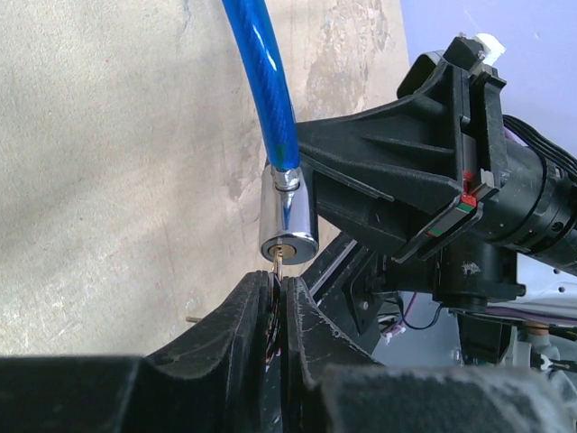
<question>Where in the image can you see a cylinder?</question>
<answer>(289, 221)</answer>
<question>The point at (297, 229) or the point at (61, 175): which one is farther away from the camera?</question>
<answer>The point at (61, 175) is farther.</answer>
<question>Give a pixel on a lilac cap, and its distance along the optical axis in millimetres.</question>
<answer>I don't see a lilac cap.</answer>
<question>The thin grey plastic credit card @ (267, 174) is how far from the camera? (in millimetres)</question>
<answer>No thin grey plastic credit card in view, so I can't say.</answer>
